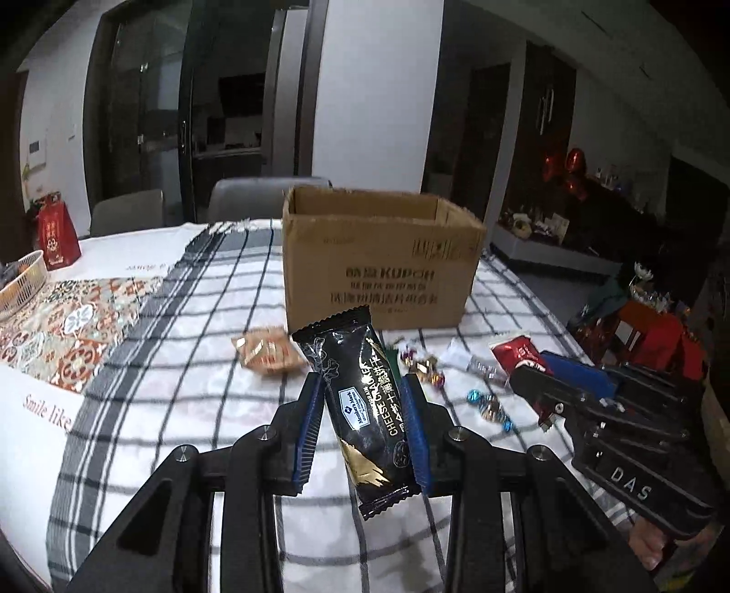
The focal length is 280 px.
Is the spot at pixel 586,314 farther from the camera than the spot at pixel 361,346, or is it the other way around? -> the spot at pixel 586,314
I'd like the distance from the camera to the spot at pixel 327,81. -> about 103.2 cm
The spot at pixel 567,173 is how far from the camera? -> about 193.0 cm
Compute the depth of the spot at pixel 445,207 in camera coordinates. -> about 39.9 cm
